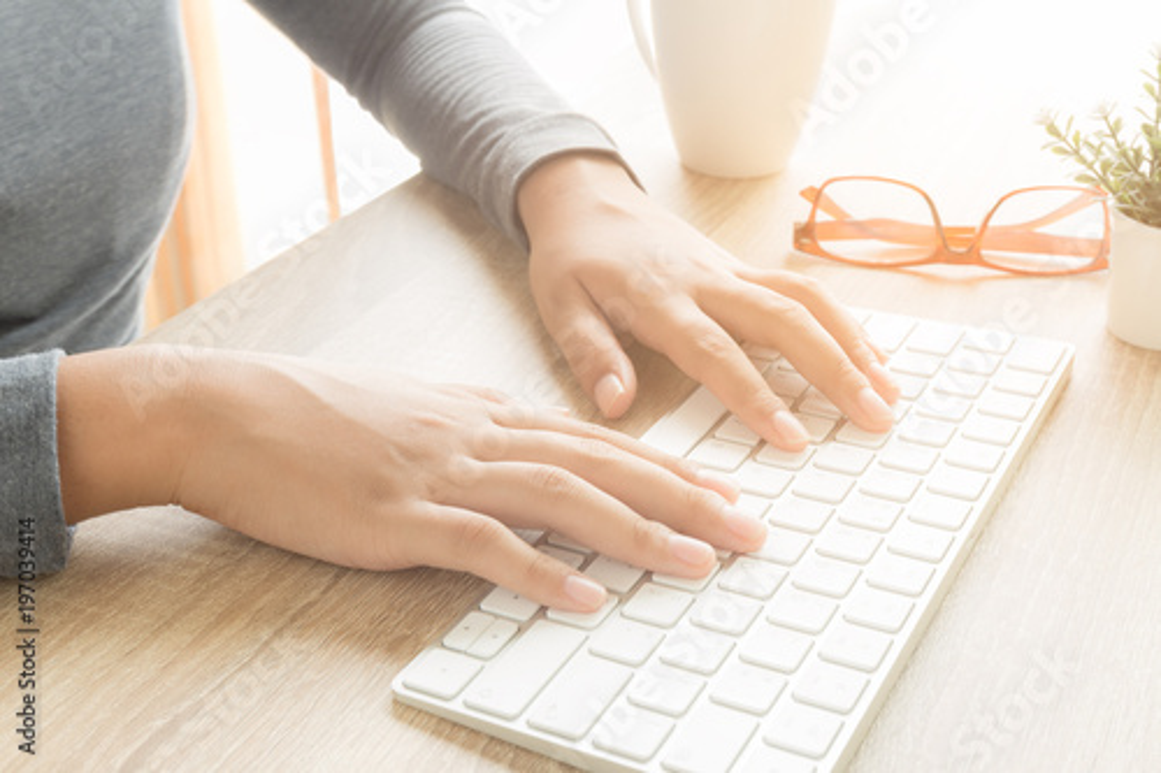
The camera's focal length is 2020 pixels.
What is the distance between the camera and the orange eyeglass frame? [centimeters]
86.4
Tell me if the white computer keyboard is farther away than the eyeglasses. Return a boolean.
false
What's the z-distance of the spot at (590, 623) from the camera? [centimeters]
63.6
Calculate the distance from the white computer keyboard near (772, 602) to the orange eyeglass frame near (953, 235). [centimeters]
28.0
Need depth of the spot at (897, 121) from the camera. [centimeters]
100.0
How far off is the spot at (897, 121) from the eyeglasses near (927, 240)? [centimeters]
15.4
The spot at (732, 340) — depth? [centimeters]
77.2
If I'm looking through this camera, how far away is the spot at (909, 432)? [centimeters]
72.1
